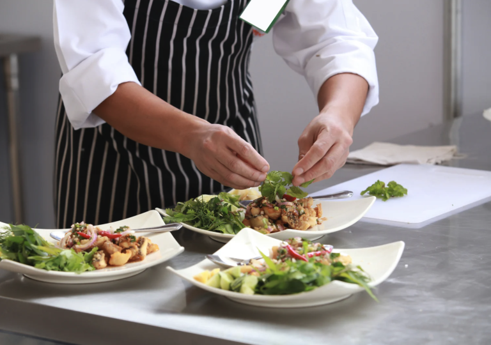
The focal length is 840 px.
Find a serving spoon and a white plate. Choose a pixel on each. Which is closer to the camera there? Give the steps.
Serving spoon: at (142, 229), depth ≈ 117.5 cm
White plate: at (312, 298), depth ≈ 94.4 cm
Comparison: 94.4 < 117.5
Closer: white plate
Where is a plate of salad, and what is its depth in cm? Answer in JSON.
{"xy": [293, 270], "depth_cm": 94.0}
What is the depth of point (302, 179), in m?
1.312
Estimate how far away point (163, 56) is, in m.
1.624
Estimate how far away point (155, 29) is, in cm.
159.4
